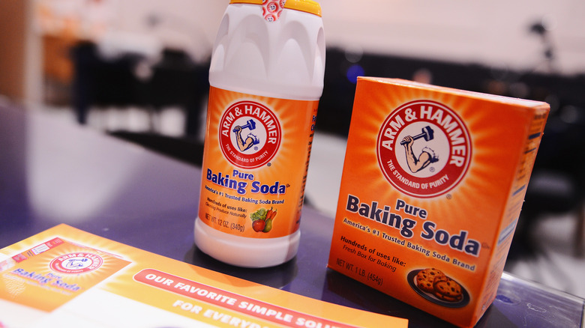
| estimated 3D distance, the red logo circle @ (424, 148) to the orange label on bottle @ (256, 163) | 0.102 m |
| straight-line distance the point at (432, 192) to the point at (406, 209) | 0.019 m |
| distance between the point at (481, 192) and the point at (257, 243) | 0.140 m |
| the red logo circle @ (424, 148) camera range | 0.286 m |
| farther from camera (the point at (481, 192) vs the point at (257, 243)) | The point at (257, 243) |
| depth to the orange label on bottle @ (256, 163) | 0.304 m |
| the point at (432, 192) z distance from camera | 0.286 m |
